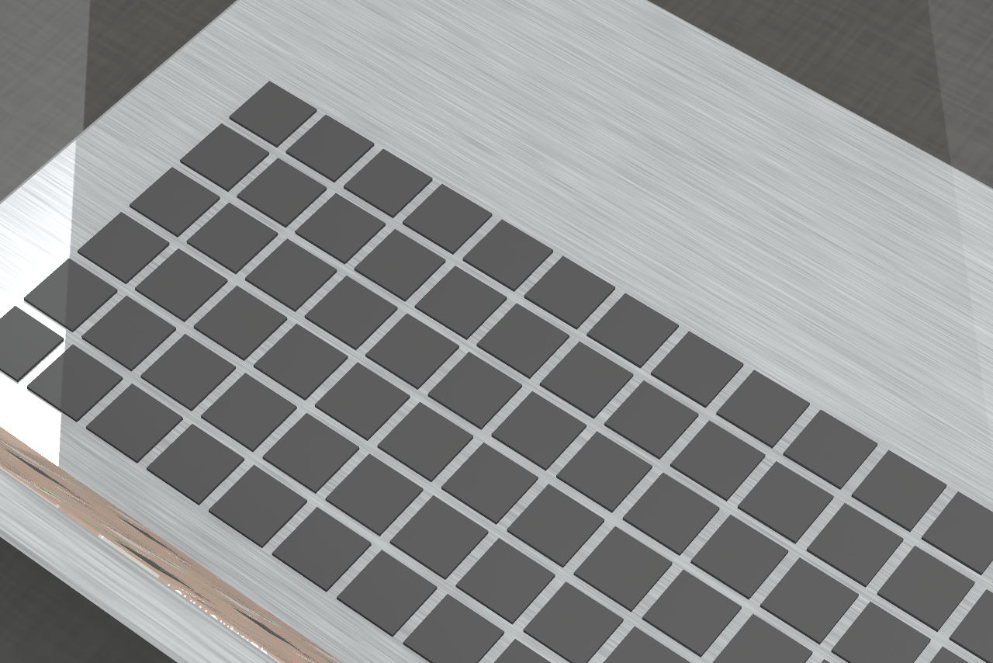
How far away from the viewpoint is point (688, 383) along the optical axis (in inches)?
24.84

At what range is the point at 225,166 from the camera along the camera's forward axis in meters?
0.670

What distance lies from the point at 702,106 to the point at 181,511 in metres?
0.180

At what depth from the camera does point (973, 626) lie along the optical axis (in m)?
0.591

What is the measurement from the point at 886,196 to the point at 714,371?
0.073 metres

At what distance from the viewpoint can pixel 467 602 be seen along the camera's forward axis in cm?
59.3

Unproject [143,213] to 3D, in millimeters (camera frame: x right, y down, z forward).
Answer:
(-88, -29, 660)

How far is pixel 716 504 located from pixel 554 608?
0.048 metres

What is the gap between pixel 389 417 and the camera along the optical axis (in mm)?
624

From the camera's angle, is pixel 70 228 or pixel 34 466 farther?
pixel 70 228

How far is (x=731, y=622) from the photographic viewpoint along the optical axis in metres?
0.592

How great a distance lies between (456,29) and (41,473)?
248mm

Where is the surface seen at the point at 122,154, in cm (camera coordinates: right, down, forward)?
(-9.5, -4.5, 67.3)

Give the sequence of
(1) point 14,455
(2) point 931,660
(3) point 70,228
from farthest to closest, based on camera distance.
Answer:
1. (3) point 70,228
2. (2) point 931,660
3. (1) point 14,455

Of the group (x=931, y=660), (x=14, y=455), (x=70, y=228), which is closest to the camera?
(x=14, y=455)

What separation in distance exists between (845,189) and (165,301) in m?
0.174

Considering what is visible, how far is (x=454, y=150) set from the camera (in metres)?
0.676

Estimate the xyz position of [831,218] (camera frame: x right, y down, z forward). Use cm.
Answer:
(8.4, -2.8, 66.5)

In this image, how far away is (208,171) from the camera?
66.9 cm

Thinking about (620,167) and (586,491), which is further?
(620,167)

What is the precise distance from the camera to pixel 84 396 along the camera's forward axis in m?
0.625

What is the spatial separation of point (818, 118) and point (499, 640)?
7.03 inches

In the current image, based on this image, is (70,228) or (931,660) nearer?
(931,660)
